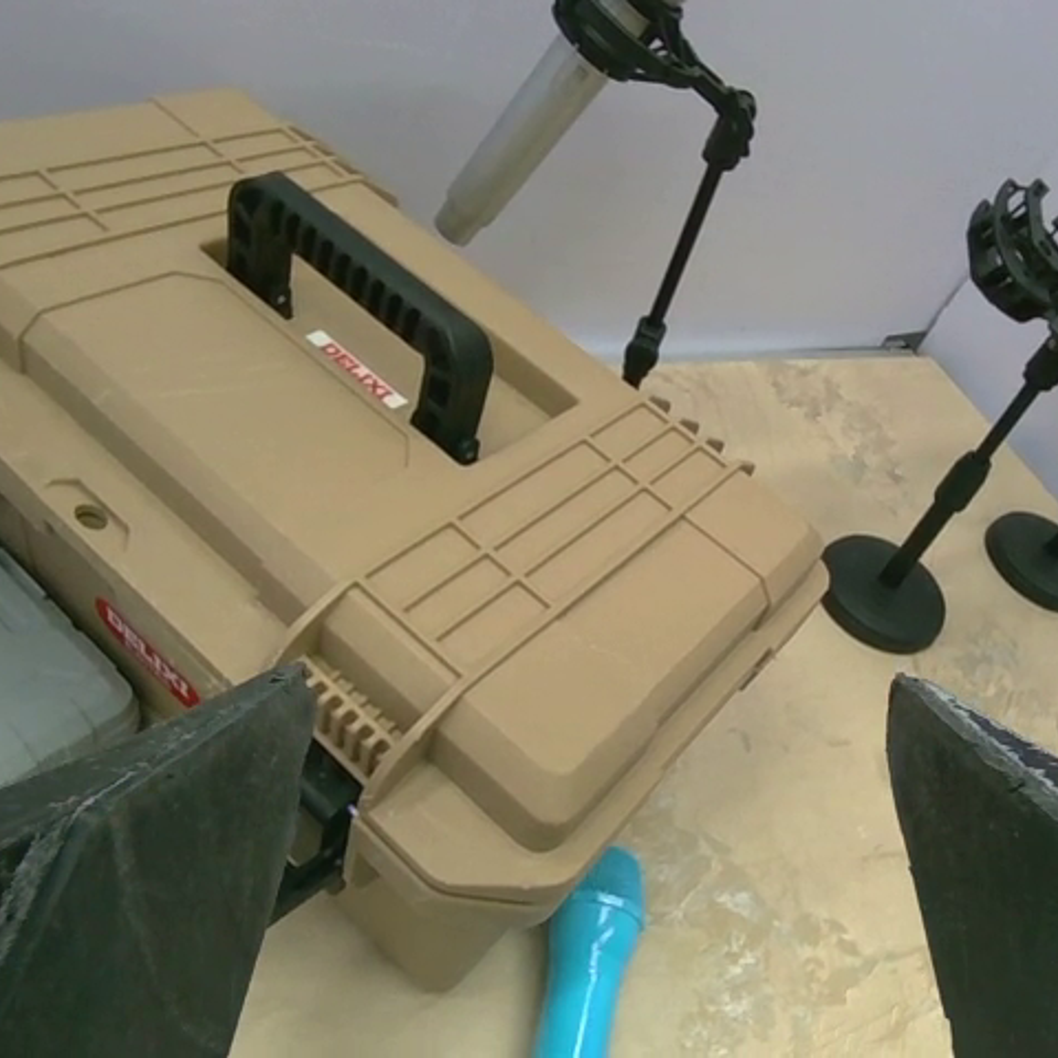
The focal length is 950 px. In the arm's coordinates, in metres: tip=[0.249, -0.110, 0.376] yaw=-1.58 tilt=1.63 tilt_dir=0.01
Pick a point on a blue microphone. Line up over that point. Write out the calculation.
Blue microphone: at (594, 926)
Spot straight below the gripper: (446, 1010)
Error right in the picture ≈ 0.085 m
Error up in the picture ≈ 0.103 m
Picture right, in the arm's axes = (cos(yaw), sin(yaw)) = (cos(-1.58), sin(-1.58)) = (-0.009, -1.000)
Picture up, in the arm's axes = (-sin(yaw), cos(yaw)) = (1.000, -0.009)
Move = error right × picture right + error up × picture up = 0.085 × (-0.009, -1.000) + 0.103 × (1.000, -0.009) = (0.102, -0.086) m
Goal = tip + move = (0.249, -0.110) + (0.102, -0.086) = (0.351, -0.196) m
Length of the move = √(0.102² + (-0.086)²) = 0.133 m
Lined up to begin with (within 0.02 m)? 0.133 ≥ 0.02, so no
